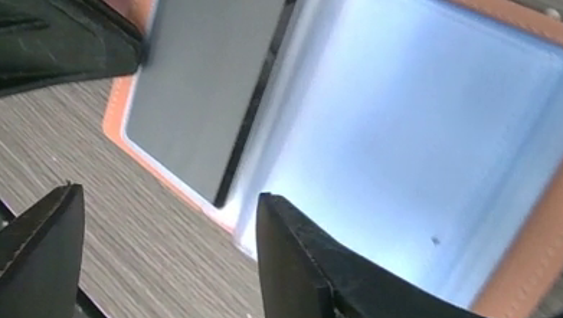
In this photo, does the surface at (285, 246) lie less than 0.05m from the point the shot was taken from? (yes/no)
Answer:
no
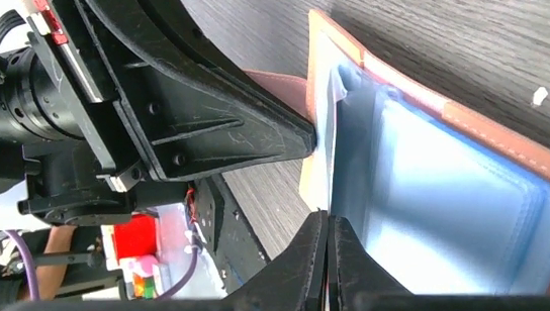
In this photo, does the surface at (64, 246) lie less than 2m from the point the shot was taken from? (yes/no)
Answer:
yes
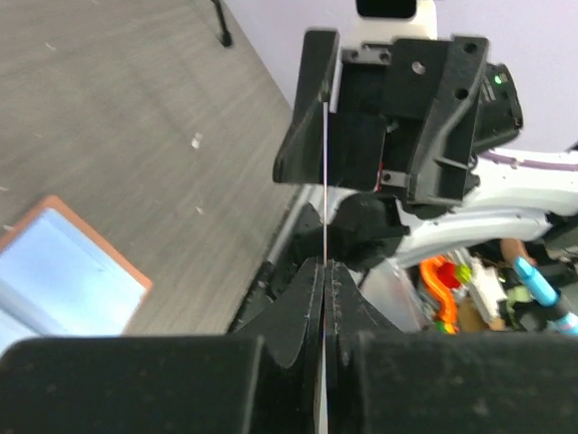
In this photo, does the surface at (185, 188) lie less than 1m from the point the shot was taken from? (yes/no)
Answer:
yes
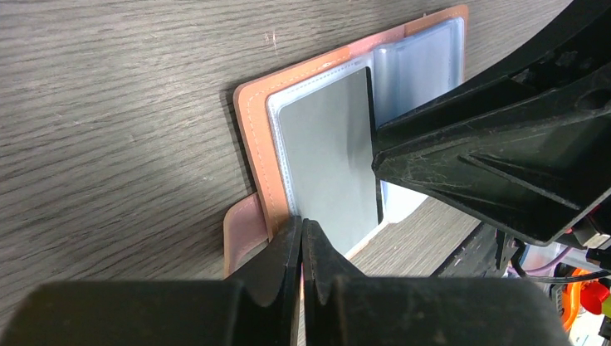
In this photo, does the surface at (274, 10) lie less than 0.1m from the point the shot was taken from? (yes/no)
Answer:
no
